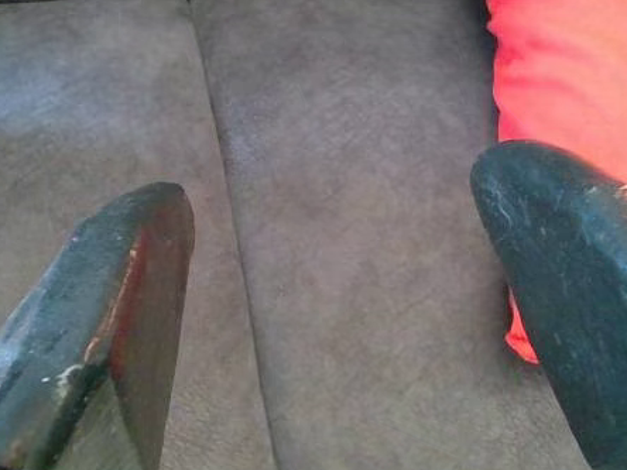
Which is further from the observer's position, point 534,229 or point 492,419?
point 492,419

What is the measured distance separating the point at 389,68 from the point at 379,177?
11.8 centimetres

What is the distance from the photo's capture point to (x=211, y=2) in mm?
558

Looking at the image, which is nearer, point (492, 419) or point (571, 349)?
point (571, 349)

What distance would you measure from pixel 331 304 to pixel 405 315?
4.9 centimetres

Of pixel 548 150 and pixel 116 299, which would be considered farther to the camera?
pixel 548 150

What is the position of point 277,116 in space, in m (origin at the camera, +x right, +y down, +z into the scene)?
(-0.029, -0.097, 0.457)

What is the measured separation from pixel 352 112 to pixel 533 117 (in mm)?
135

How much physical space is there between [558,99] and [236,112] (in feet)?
0.782

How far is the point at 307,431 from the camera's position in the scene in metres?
0.356

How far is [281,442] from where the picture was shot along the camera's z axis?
13.94 inches

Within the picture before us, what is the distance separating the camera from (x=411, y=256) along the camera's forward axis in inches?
15.58

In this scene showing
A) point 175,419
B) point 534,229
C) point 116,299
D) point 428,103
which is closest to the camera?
point 116,299

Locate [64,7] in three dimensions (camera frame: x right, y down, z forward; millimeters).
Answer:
(-234, -214, 511)

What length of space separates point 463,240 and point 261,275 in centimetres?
14.2

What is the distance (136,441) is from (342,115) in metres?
0.406

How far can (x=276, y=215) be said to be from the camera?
0.410 metres

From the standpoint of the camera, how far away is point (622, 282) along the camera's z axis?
6.7 centimetres

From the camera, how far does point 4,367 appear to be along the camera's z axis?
0.194ft

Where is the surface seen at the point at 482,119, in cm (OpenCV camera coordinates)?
(13.3, -9.2, 45.5)

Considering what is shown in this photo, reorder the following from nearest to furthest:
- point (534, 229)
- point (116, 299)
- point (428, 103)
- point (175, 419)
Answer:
point (116, 299) → point (534, 229) → point (175, 419) → point (428, 103)

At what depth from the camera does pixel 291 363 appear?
368 millimetres

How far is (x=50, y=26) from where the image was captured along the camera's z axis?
489 millimetres
